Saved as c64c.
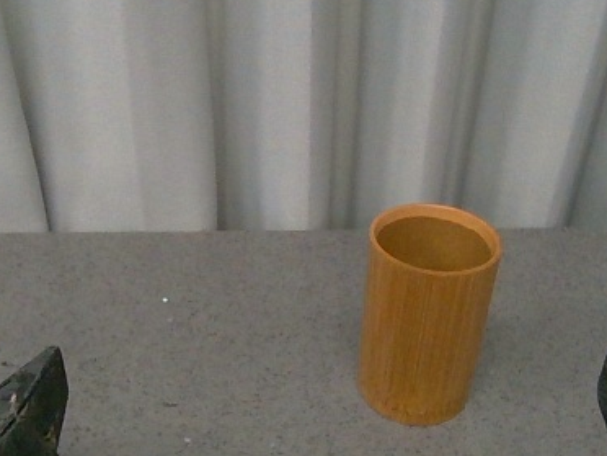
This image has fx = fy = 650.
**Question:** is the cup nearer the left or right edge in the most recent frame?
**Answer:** right

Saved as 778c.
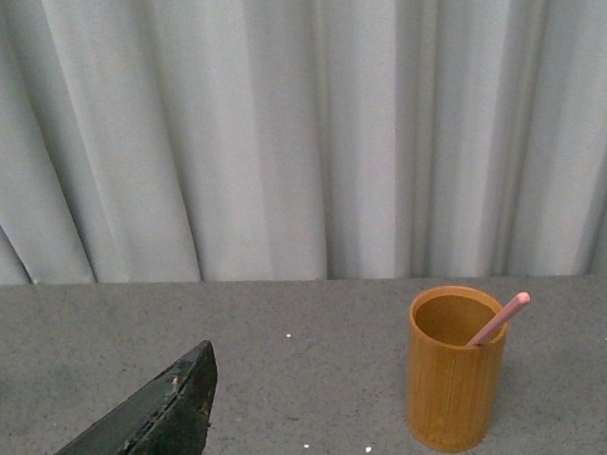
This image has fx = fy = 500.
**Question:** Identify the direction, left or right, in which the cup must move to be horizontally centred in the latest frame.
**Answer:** left

